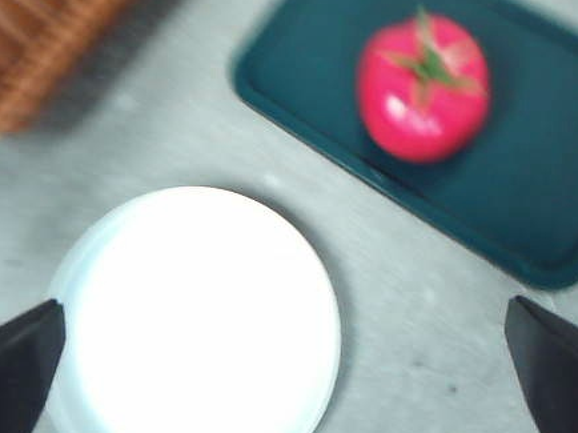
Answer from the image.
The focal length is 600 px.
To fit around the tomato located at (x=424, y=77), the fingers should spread 8cm.
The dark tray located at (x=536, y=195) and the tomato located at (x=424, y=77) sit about 11cm from each other.
